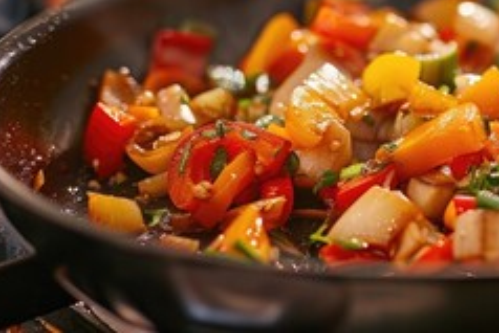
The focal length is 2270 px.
Please, the length of the diced white vegetable seen at (376, 218)?
1.2 inches
I'm curious how wide the diced white vegetable seen at (376, 218) is.
0.7 inches
What's the distance to the diced white vegetable seen at (376, 218) from the camera position?
29.1 inches
